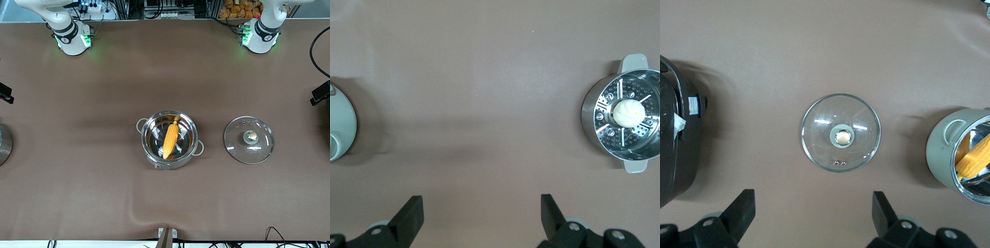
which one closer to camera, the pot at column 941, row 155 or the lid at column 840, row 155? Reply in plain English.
The pot.
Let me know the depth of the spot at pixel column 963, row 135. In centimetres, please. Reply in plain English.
The spot at pixel column 963, row 135 sits about 48.2 centimeters away.
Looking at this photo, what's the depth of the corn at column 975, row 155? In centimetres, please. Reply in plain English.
It's 53.7 centimeters away.
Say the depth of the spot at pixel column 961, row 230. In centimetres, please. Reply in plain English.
Estimated at 66.1 centimeters.
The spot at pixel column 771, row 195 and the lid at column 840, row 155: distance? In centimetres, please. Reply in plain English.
I get 25.2 centimeters.
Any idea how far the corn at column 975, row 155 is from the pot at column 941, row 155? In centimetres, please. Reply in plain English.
Approximately 9.9 centimeters.
